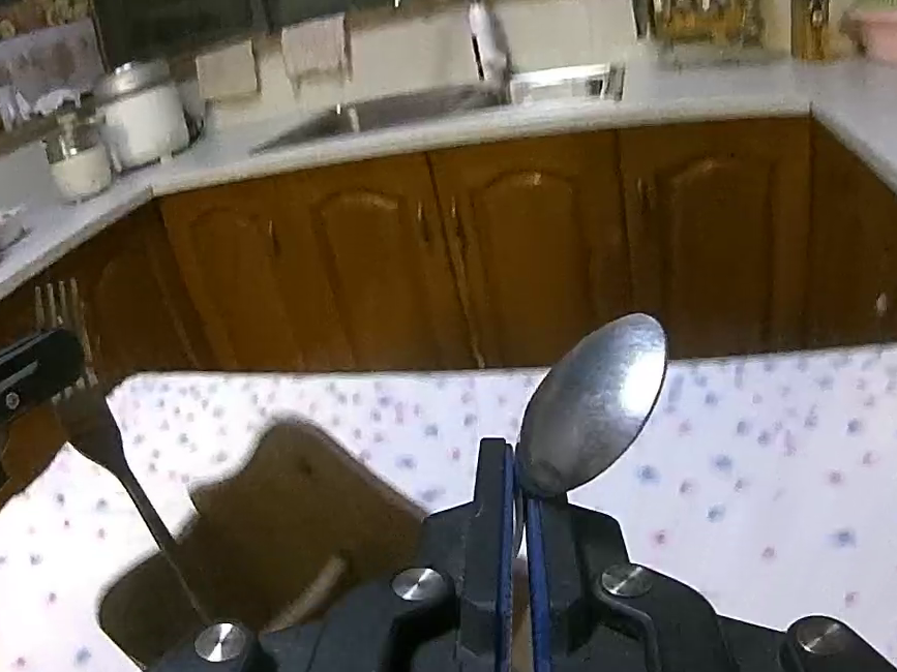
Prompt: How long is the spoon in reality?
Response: about 0.035 m

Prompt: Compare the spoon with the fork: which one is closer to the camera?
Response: the spoon

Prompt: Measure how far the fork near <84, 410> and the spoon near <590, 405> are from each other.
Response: about 0.161 m

